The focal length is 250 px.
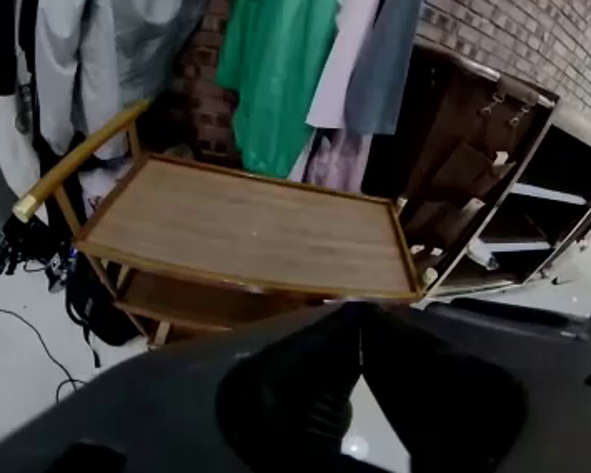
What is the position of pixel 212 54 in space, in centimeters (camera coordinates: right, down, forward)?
(-33.1, -62.4, 75.9)

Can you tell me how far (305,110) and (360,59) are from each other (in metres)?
0.156

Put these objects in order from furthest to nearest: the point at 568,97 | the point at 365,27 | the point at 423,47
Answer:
the point at 568,97 > the point at 423,47 > the point at 365,27

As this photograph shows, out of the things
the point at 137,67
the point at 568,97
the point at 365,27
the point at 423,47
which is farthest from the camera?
the point at 568,97

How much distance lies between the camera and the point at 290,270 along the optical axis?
0.471m

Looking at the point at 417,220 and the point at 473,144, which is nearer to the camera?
the point at 473,144

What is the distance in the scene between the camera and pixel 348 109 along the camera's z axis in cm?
47.7

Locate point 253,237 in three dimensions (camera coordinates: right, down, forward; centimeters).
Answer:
(-8.2, 0.2, 50.8)

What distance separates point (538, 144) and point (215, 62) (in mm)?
1098

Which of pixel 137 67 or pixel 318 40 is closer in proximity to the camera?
pixel 318 40

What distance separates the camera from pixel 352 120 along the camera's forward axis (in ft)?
1.602

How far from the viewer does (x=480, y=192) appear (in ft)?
1.905

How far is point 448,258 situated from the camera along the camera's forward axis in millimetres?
827

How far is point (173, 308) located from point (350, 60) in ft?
2.236

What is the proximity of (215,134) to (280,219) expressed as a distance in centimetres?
65.8

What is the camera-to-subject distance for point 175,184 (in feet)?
1.849

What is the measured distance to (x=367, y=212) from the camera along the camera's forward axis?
0.606 m

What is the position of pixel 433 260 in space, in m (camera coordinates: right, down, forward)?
(0.474, 0.100, 0.798)

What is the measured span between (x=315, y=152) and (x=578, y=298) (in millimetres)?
2379

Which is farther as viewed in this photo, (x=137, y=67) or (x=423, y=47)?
(x=137, y=67)

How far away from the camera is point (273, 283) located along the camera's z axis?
1.457ft

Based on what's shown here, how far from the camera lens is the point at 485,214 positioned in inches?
25.57

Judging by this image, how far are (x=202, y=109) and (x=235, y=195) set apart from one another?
575 millimetres
